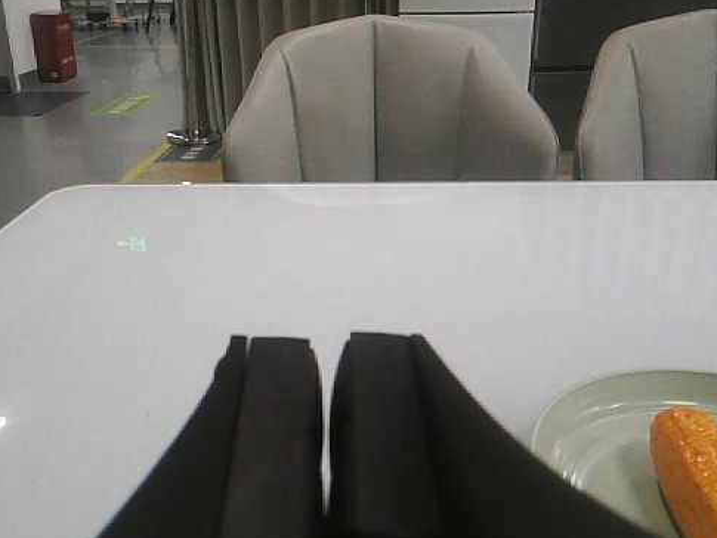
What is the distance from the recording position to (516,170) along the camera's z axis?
3.511 feet

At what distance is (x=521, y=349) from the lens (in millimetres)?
523

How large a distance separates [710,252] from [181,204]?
536mm

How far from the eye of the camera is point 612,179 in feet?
3.567

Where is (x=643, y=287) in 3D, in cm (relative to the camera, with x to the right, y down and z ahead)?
(23.5, 1.4, 61.5)

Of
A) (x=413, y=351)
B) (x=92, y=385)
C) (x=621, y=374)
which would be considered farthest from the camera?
(x=92, y=385)

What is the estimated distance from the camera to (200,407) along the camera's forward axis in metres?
0.094

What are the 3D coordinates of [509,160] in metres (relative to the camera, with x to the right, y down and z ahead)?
(0.223, -0.161, 1.074)

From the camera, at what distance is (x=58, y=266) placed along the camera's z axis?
653mm

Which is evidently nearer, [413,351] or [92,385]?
[413,351]

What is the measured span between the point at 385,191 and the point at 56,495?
0.547 metres

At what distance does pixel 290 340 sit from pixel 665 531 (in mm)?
311

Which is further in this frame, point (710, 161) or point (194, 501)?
point (710, 161)

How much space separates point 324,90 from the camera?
1.112 m

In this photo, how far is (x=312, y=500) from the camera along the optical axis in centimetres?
8.0

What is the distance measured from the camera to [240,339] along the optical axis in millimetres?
111

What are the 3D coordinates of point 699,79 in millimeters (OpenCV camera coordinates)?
(530, -296, 1141)

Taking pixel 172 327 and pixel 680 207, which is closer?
pixel 172 327

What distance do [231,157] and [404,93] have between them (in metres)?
0.304

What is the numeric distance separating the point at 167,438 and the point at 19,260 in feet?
1.056

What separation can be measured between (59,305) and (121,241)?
132 mm

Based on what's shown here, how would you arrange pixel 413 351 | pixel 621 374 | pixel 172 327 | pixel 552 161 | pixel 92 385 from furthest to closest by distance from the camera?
pixel 552 161
pixel 172 327
pixel 92 385
pixel 621 374
pixel 413 351

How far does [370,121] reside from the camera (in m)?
1.151
